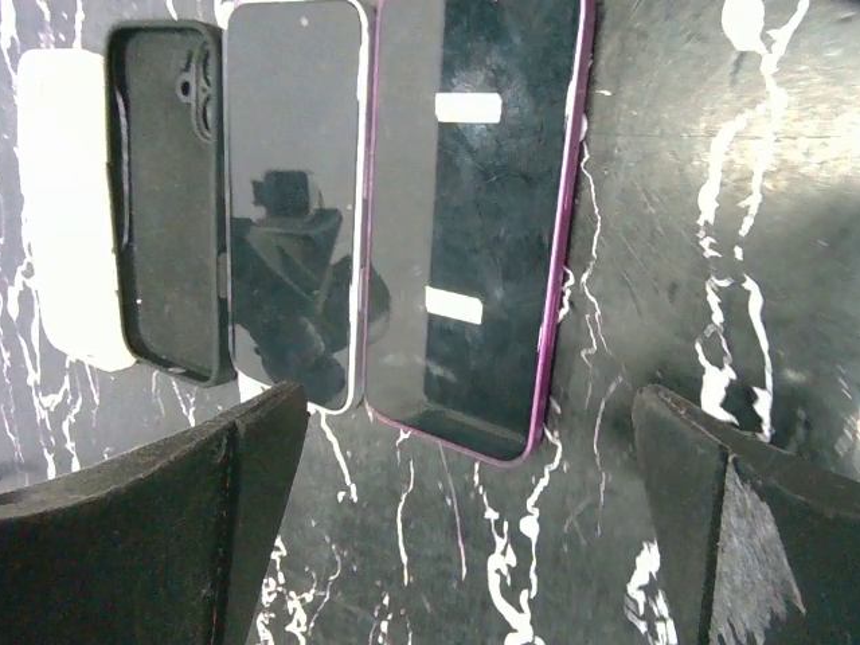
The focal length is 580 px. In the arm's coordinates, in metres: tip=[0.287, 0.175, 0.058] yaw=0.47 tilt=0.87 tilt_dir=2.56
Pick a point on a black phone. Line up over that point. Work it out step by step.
Black phone: pixel (297, 46)
Going straight down, the gripper lands at: (532, 369)
Offset right in the image ~ -0.094 m
Offset up in the image ~ 0.109 m
Image right, in the arm's axes = (cos(yaw), sin(yaw)) = (cos(0.47), sin(0.47)) = (0.892, 0.453)
Image up, in the arm's axes = (-sin(yaw), cos(yaw)) = (-0.453, 0.892)
Move = offset right * image right + offset up * image up = -0.094 * (0.892, 0.453) + 0.109 * (-0.453, 0.892) = (-0.133, 0.055) m
Target = tip + move = (0.287, 0.175) + (-0.133, 0.055) = (0.154, 0.230) m
Distance to move = sqrt((-0.133)**2 + 0.055**2) = 0.144 m
Lined up already (within 0.02 m)? 0.144 >= 0.02, so no
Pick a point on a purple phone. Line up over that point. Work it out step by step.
Purple phone: pixel (483, 61)
Going straight down, the gripper lands at: (532, 369)
Offset right in the image ~ -0.017 m
Offset up in the image ~ 0.094 m
Image right, in the arm's axes = (cos(yaw), sin(yaw)) = (cos(0.47), sin(0.47)) = (0.892, 0.453)
Image up, in the arm's axes = (-sin(yaw), cos(yaw)) = (-0.453, 0.892)
Move = offset right * image right + offset up * image up = -0.017 * (0.892, 0.453) + 0.094 * (-0.453, 0.892) = (-0.058, 0.076) m
Target = tip + move = (0.287, 0.175) + (-0.058, 0.076) = (0.229, 0.251) m
Distance to move = sqrt((-0.058)**2 + 0.076**2) = 0.096 m
Lined up already (within 0.02 m)? 0.096 >= 0.02, so no
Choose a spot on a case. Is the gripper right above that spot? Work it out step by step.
Case: pixel (163, 53)
Going straight down, the gripper lands at: (532, 369)
Offset right in the image ~ -0.172 m
Offset up in the image ~ 0.119 m
Image right, in the arm's axes = (cos(yaw), sin(yaw)) = (cos(0.47), sin(0.47)) = (0.892, 0.453)
Image up, in the arm's axes = (-sin(yaw), cos(yaw)) = (-0.453, 0.892)
Move = offset right * image right + offset up * image up = -0.172 * (0.892, 0.453) + 0.119 * (-0.453, 0.892) = (-0.207, 0.028) m
Target = tip + move = (0.287, 0.175) + (-0.207, 0.028) = (0.080, 0.203) m
Distance to move = sqrt((-0.207)**2 + 0.028**2) = 0.209 m
Lined up (within 0.02 m)? 0.209 >= 0.02, so no
